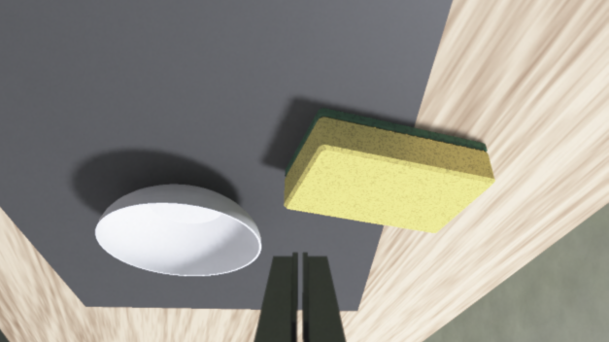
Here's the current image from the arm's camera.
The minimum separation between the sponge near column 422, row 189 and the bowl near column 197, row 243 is 1 inch.
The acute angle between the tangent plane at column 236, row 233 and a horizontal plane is 38 degrees.
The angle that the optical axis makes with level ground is 33 degrees.
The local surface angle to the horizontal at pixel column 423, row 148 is 90 degrees.
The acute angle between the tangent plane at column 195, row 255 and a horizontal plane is 51 degrees.
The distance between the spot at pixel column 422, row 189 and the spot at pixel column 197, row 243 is 8 inches.
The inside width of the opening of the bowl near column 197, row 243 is 4 inches.
